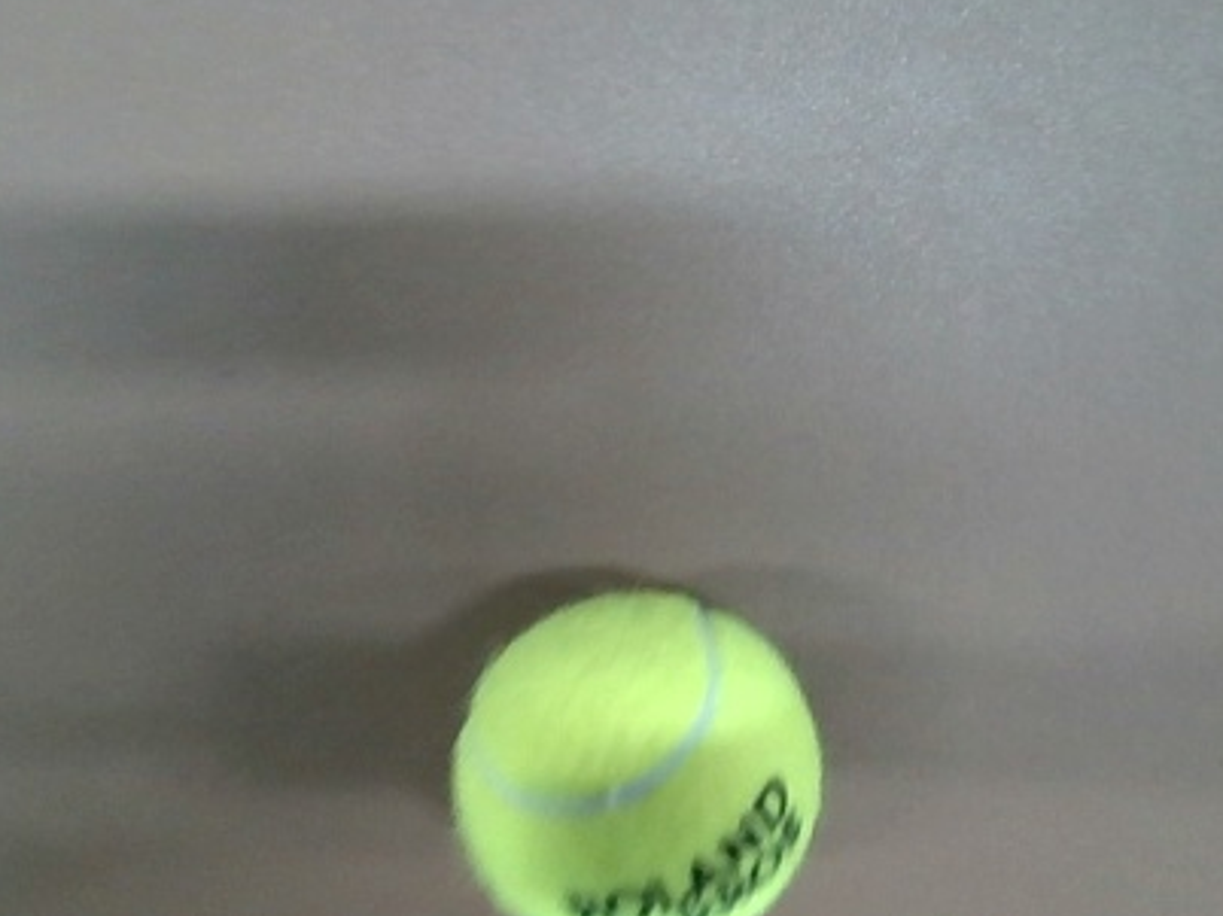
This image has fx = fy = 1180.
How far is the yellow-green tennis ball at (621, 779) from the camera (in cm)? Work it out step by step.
True size ≈ 6.4 cm
Edges: (454, 779), (819, 779)
Apparent size = 819 - 454 = 365 px
Depth = focal length · true size / apparent size = 1180 · 6.4 / 365 = 20.7 cm
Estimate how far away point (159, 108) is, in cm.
22.4
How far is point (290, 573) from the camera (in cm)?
24.6
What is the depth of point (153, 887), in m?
0.27
